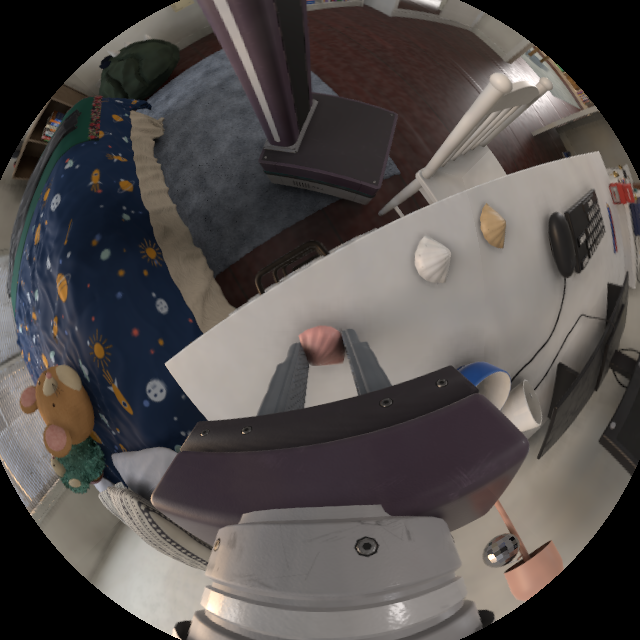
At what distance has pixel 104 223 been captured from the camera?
0.904ft

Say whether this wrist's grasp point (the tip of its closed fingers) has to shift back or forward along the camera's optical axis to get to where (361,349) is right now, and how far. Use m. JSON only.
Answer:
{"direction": "back", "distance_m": 0.052}

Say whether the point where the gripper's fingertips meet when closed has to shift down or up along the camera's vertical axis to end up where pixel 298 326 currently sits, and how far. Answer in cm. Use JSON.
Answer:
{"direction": "up", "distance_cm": 1.9}

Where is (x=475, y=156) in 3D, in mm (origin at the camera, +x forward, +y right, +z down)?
(356, 451, -474)

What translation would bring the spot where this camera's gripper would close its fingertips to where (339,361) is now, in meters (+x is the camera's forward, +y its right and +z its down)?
(-0.002, 0.013, 0.011)

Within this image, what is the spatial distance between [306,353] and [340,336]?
0.033m

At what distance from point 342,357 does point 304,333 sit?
0.040 meters

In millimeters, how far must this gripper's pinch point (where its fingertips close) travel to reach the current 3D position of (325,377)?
43

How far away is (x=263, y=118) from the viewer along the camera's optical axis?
1.200ft

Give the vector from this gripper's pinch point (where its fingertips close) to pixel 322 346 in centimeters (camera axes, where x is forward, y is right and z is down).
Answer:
(-1.3, -0.2, -0.3)

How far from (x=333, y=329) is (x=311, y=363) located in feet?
0.114

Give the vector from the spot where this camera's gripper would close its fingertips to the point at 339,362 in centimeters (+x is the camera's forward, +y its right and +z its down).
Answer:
(-0.1, 1.3, 1.2)

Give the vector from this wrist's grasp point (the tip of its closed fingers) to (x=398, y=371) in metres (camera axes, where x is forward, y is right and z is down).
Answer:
(0.025, 0.079, 0.030)

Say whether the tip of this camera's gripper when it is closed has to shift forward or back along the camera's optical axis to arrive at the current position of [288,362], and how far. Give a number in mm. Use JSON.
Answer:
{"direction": "back", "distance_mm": 40}

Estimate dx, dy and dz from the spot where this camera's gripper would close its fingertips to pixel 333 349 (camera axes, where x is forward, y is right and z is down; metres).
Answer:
(-0.011, 0.007, -0.001)

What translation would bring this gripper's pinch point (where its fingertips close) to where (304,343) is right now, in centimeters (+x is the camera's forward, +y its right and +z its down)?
(-0.7, -1.7, -0.5)

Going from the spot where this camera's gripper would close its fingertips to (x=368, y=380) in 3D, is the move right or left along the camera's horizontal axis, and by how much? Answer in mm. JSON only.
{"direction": "right", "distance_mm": 19}

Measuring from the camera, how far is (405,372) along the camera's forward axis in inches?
8.26

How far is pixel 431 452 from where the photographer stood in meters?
0.038

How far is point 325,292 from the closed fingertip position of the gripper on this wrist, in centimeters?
5.0
